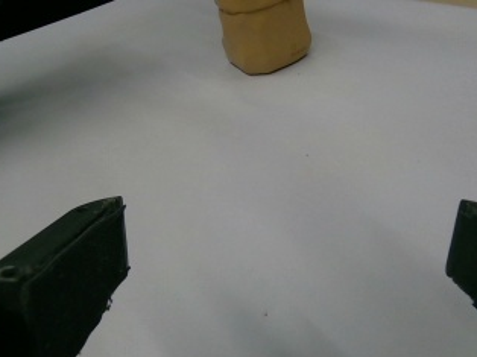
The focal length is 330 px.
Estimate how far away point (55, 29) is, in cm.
53.1
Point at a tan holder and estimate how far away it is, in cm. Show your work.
Position in the image: (263, 35)
Edges: (222, 37), (310, 37)
Apparent span = 310 - 222 = 88 px
Physical span ≈ 8.2 cm
Distance from the camera = focal length * physical span / apparent span = 330 * 8.2 / 88 = 30.7 cm
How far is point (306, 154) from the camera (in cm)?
22.6
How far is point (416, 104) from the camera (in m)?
0.241
